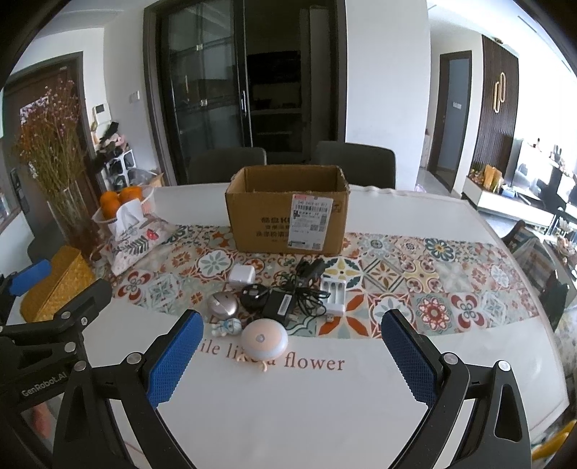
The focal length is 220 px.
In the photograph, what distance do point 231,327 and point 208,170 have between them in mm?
764

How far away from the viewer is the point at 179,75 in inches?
48.62

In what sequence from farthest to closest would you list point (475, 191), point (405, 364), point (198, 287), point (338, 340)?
1. point (475, 191)
2. point (198, 287)
3. point (338, 340)
4. point (405, 364)

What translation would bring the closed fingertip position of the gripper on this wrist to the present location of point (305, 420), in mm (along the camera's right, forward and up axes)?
(18, 108, -198)

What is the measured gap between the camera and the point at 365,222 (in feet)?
1.936

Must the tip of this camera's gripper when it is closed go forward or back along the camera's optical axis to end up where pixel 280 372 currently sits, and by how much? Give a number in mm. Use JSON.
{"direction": "forward", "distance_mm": 166}

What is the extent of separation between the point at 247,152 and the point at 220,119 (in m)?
1.018

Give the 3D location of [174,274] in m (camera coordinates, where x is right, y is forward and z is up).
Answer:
(-0.266, 0.453, -0.059)

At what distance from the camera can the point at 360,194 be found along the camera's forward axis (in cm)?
72.6

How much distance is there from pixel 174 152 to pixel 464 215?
2150 millimetres

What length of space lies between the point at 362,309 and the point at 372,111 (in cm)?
143.2

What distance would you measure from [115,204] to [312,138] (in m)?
1.527

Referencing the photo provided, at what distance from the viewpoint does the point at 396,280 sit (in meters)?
0.423

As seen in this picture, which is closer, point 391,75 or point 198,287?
point 198,287

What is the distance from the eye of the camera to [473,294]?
37.0cm

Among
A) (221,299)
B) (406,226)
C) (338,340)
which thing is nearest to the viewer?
(338,340)

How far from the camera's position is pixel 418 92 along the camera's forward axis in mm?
1081

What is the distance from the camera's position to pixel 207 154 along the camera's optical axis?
861 mm

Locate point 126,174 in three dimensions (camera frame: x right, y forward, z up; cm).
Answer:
(-152.6, 155.5, 68.8)

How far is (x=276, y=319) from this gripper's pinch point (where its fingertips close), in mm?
230

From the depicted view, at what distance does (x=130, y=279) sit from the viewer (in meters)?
0.439

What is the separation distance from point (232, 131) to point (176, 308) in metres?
1.610

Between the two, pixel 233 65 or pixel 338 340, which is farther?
pixel 233 65

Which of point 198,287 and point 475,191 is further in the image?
point 475,191

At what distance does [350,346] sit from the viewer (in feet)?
1.057

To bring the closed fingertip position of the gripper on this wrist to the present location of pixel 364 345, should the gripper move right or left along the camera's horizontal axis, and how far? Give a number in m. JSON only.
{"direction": "right", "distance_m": 0.117}

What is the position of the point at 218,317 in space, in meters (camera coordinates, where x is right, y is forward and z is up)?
(-0.124, 0.351, -0.117)
